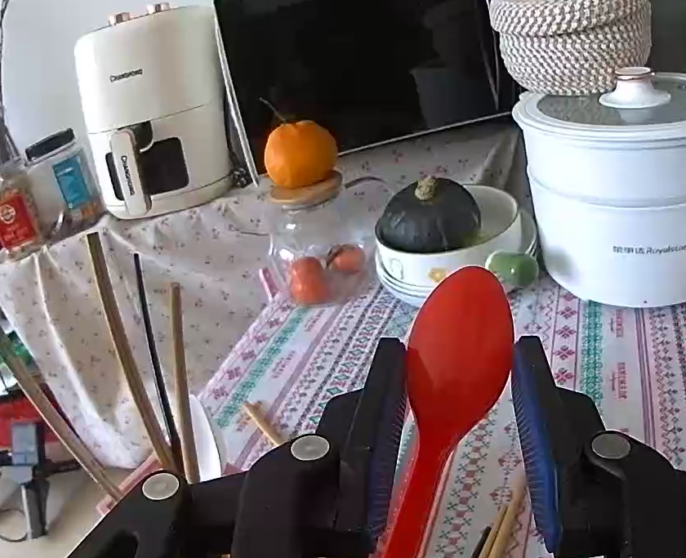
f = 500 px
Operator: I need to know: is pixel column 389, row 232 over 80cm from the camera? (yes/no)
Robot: No
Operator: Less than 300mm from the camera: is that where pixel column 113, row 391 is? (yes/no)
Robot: No
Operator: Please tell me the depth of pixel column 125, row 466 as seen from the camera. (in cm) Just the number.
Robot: 81.7
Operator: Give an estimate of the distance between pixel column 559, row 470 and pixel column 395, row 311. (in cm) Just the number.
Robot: 45.3
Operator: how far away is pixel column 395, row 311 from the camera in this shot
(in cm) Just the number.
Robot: 52.2
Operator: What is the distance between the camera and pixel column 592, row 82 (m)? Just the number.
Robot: 0.406
